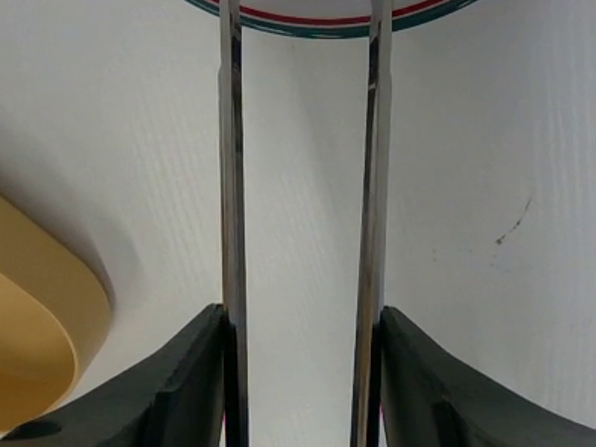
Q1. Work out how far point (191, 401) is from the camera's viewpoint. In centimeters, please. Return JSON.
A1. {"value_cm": 9.9}

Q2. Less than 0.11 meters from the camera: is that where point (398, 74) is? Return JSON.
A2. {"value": false}

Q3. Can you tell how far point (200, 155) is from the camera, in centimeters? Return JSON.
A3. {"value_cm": 25.0}

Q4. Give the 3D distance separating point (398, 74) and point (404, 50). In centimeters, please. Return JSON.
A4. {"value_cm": 0.9}

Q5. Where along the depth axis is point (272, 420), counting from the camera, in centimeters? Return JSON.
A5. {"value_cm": 31.4}

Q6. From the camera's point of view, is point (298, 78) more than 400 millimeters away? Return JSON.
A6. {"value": false}

